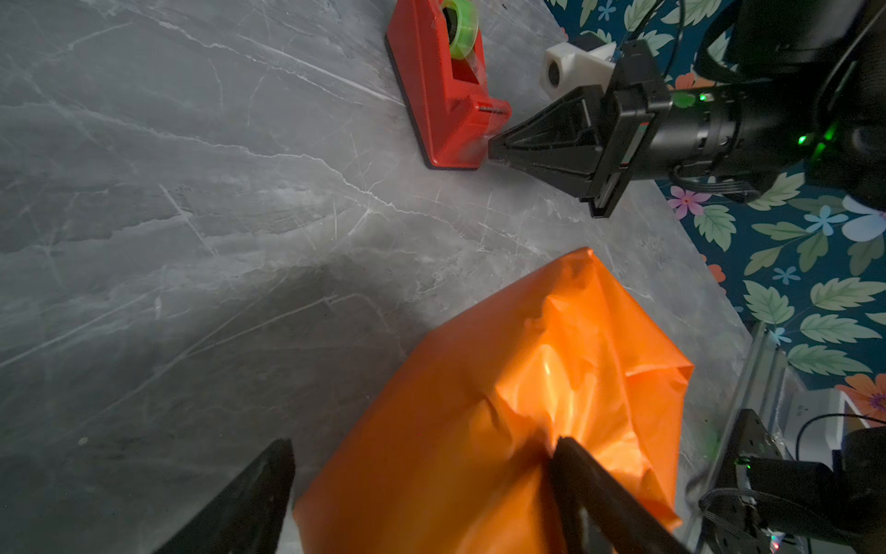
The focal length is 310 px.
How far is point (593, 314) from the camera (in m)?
0.112
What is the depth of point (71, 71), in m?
0.178
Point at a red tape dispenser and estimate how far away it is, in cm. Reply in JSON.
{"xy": [432, 37], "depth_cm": 25.3}
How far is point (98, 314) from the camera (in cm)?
15.0
